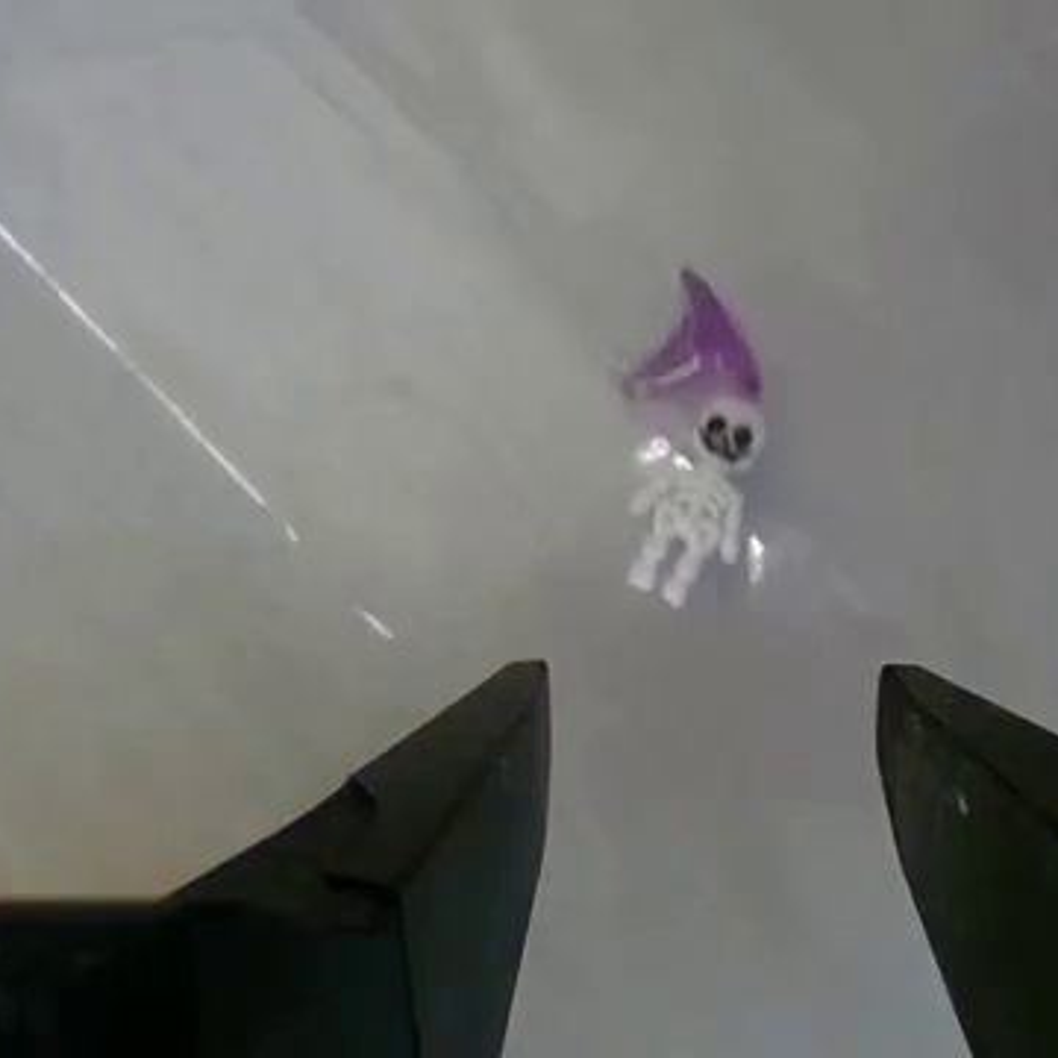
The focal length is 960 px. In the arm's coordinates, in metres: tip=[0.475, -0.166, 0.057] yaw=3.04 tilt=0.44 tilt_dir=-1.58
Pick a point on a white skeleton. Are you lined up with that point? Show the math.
White skeleton: at (686, 518)
Where the gripper would land: (706, 679)
Gap right in the image ≈ -0.004 m
Gap up in the image ≈ 0.026 m
Image right, in the arm's axes = (cos(yaw), sin(yaw)) = (cos(3.04), sin(3.04)) = (-0.995, 0.101)
Image up, in the arm's axes = (-sin(yaw), cos(yaw)) = (-0.101, -0.995)
Move = gap right * image right + gap up * image up = -0.004 * (-0.995, 0.101) + 0.026 * (-0.101, -0.995) = (0.001, -0.026) m
Target = tip + move = (0.475, -0.166) + (0.001, -0.026) = (0.476, -0.192) m
Distance to move = sqrt(0.001^2 + (-0.026)^2) = 0.026 m
Lined up (within 0.02 m)? 0.026 >= 0.02, so no
